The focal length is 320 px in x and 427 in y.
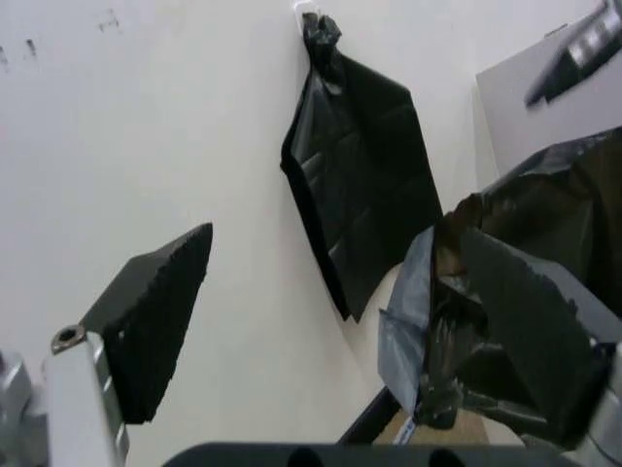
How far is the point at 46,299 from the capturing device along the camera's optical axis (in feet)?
1.291

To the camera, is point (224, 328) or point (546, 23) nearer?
point (224, 328)

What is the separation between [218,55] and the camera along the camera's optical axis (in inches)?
20.41

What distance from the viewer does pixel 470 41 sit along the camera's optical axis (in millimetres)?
860

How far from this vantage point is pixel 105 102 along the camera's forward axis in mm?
435

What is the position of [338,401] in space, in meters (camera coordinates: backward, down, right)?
(-0.608, 0.238, 0.056)

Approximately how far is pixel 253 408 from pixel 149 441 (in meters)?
0.155

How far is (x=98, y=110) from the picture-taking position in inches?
16.96

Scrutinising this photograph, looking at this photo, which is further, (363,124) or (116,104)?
(363,124)

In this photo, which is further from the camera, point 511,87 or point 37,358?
point 511,87

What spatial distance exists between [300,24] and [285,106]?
0.422 feet

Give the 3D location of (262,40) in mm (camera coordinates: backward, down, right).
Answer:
(-560, -262, -84)

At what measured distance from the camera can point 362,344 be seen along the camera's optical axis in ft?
2.121

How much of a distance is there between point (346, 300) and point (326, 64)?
0.333 m

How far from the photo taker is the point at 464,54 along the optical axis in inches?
33.20

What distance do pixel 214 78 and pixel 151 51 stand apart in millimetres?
94

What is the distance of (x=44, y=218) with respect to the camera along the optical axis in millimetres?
396

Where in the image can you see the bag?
(554, 220)
